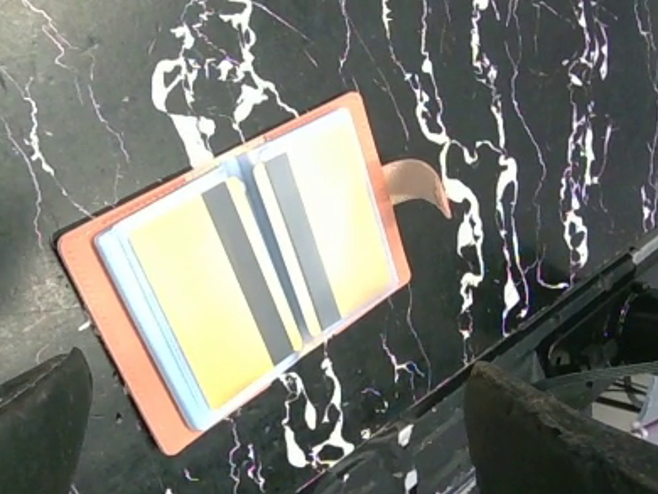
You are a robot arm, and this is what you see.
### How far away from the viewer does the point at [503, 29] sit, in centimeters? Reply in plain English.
The point at [503, 29] has a depth from the camera of 38.8 cm.

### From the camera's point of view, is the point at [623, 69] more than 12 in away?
yes

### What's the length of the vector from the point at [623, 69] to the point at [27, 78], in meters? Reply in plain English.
The real-world distance between the point at [623, 69] and the point at [27, 78] is approximately 0.397 m.

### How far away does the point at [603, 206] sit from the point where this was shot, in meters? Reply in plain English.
The point at [603, 206] sits 0.478 m from the camera.

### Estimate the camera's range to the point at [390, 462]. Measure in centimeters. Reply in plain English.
The point at [390, 462] appears at a camera distance of 37.1 cm.

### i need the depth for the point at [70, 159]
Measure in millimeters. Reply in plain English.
The camera is separated from the point at [70, 159] by 240 mm.

